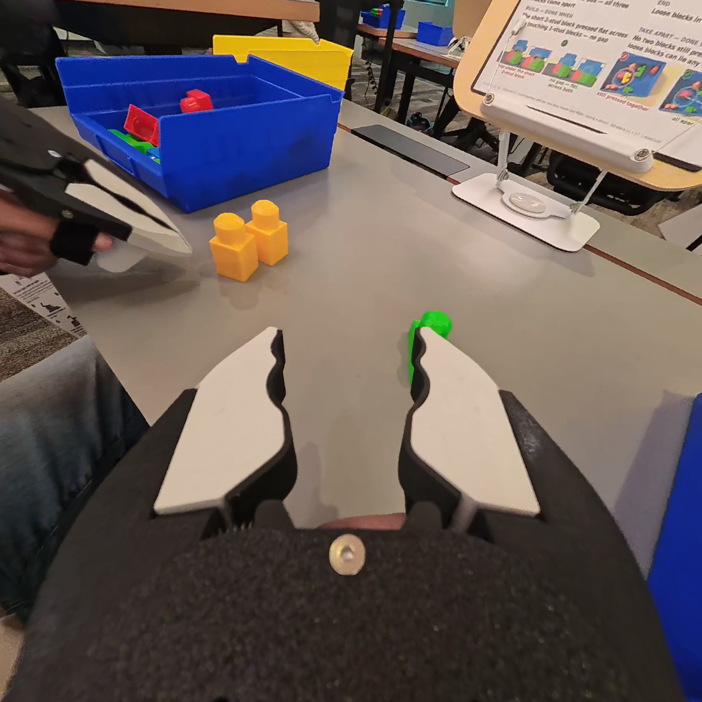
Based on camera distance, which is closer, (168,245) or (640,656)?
(640,656)

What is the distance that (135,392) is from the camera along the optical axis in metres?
0.22

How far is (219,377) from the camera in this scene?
9.4 centimetres

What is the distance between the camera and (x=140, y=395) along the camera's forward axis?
0.22 metres

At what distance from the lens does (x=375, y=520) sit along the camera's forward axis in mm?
186

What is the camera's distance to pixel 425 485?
6.9 centimetres

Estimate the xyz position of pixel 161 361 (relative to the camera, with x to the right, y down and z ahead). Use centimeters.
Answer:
(-15.3, 0.9, 23.7)

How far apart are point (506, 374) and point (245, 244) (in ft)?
0.91

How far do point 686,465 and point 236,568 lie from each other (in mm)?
342

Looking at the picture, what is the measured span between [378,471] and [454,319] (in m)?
0.19

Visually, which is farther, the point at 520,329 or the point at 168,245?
the point at 520,329

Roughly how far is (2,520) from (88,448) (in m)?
0.09

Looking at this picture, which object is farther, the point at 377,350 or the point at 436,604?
the point at 377,350

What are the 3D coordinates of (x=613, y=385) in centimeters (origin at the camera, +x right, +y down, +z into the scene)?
(25.6, 3.4, 28.8)

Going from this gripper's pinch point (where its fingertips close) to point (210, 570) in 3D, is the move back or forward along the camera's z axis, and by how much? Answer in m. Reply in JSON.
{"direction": "back", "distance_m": 0.097}

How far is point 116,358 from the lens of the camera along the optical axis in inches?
9.19

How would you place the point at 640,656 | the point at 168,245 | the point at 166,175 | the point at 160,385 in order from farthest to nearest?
the point at 166,175 > the point at 168,245 > the point at 160,385 > the point at 640,656

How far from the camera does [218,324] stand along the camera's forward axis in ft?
0.88

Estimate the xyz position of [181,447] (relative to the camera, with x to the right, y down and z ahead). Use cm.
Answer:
(-4.1, 2.3, 7.2)

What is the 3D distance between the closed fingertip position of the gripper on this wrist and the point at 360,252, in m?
0.25

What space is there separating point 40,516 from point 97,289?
0.848 ft

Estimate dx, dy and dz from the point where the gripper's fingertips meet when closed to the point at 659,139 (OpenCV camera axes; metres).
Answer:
(0.341, -0.224, 0.182)

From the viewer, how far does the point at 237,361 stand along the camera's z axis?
0.333 feet

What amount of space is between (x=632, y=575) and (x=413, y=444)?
0.140 ft

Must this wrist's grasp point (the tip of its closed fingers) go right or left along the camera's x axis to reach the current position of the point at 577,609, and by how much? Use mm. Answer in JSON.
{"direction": "right", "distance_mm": 36}

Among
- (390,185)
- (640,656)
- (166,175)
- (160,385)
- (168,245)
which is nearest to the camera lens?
(640,656)

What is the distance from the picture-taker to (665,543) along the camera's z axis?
19.7 centimetres
